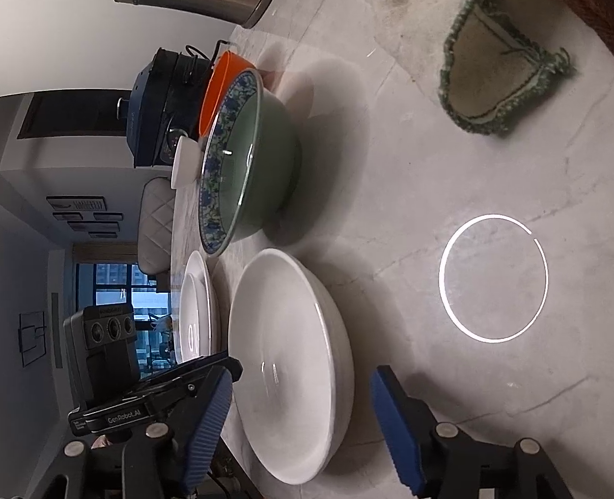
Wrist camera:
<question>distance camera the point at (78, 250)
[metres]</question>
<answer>around 4.129 metres</answer>
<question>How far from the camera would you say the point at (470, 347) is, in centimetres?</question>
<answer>around 9.4 centimetres</answer>
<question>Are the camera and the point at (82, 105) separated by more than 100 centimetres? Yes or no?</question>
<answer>yes</answer>
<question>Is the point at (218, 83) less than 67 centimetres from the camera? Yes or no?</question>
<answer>yes</answer>
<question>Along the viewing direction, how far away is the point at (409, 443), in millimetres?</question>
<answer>around 69 millimetres</answer>
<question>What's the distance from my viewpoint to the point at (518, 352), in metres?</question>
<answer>around 0.077 metres</answer>
